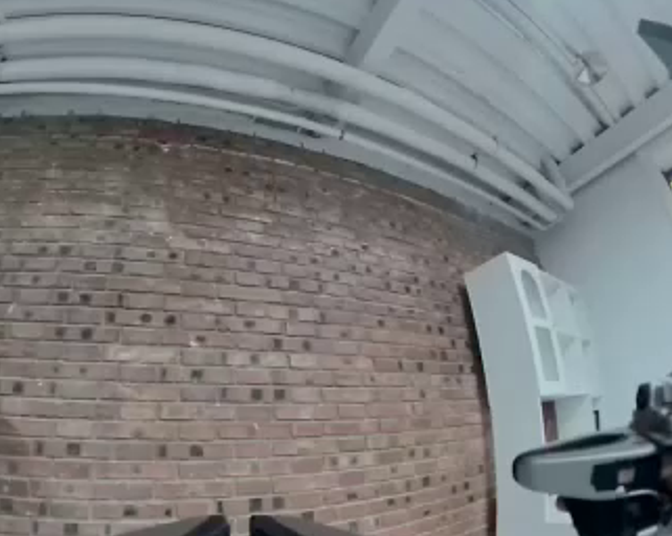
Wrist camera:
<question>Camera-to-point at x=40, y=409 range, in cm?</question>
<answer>~55.1 centimeters</answer>
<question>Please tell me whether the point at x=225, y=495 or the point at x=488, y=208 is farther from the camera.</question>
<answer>the point at x=488, y=208</answer>
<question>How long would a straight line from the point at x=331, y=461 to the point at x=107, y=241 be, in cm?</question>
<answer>~108.8 centimeters</answer>
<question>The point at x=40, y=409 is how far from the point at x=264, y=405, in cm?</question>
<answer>~69.8 centimeters</answer>
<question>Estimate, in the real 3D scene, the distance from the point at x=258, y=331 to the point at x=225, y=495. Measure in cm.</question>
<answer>~54.6 centimeters</answer>
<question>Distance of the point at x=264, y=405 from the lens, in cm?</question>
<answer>~91.5 centimeters</answer>
